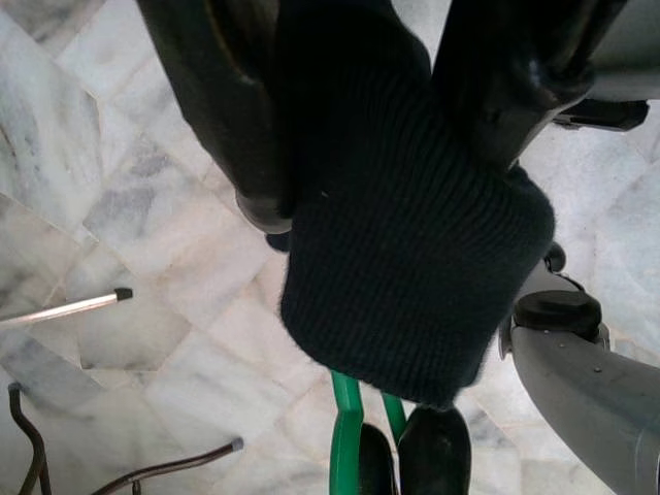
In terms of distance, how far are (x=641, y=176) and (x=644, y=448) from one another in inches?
23.58

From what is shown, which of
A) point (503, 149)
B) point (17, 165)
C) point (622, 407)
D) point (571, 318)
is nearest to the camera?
point (503, 149)

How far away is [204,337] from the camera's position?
88.6 centimetres

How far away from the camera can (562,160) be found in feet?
2.20

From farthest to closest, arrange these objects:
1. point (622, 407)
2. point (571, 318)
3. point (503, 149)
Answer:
point (571, 318)
point (622, 407)
point (503, 149)

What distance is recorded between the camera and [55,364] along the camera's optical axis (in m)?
0.97

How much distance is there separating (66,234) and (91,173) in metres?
0.15

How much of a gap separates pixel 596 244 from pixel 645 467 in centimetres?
57.5

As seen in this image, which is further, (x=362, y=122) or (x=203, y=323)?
(x=203, y=323)

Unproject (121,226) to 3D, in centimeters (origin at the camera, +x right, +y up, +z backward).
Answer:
(-43.4, 6.4, -84.6)

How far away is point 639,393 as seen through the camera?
0.823 feet

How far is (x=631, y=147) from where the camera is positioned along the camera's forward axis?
0.65 metres

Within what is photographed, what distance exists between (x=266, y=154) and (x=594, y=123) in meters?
0.38

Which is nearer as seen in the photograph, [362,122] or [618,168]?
[362,122]

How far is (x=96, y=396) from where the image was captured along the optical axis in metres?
0.98

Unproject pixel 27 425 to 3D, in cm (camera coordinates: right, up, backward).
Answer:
(-67.1, -37.1, -90.1)

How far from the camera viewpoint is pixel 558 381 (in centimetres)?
30.1

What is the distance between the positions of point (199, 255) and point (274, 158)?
0.81m

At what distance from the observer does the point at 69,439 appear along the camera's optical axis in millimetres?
1037

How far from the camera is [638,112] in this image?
1.082 feet

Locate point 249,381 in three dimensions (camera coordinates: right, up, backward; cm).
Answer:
(-17.9, -27.1, -89.9)

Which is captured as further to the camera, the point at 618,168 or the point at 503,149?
the point at 618,168

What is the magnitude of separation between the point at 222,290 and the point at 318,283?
80.7cm
